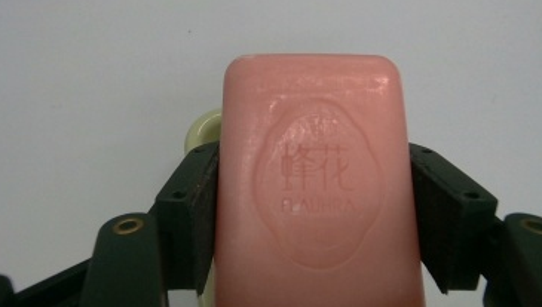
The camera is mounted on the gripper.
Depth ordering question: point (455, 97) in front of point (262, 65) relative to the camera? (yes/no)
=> No
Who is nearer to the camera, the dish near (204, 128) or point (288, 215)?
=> point (288, 215)
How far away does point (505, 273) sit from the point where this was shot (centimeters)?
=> 6.3
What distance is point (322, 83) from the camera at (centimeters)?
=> 8.5
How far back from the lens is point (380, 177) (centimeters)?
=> 8.0
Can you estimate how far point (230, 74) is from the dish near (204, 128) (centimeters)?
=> 7.2
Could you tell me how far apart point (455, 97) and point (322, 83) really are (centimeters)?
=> 16.6
